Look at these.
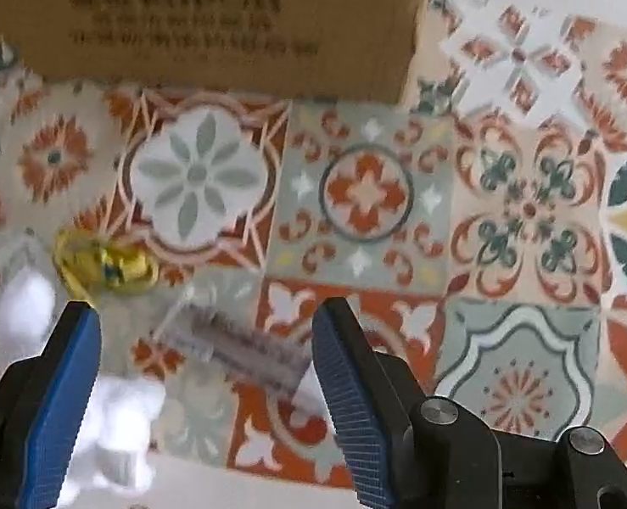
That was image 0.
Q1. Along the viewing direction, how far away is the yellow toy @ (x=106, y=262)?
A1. 23.9 cm.

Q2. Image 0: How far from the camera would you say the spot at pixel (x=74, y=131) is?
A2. 28.4 cm.

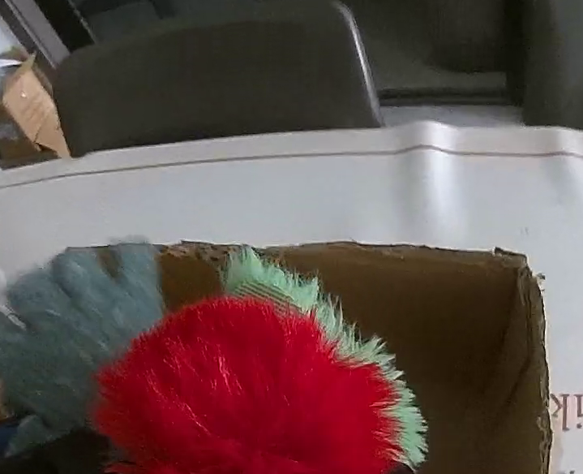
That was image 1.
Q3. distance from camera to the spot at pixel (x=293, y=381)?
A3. 9.3 cm.

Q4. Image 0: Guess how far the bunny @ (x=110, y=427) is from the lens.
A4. 19.6 cm.

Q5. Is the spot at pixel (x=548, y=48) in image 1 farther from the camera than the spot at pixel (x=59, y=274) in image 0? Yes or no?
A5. Yes.

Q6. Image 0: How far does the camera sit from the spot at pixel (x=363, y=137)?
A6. 27.7 cm.

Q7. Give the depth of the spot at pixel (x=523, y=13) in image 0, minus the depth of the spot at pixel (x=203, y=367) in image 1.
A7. 20.2 cm.

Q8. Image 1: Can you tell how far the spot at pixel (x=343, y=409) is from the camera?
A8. 9.2 cm.

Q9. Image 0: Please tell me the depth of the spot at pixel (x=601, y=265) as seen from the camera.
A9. 25.6 cm.

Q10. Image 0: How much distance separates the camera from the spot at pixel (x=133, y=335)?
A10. 25.4 cm.

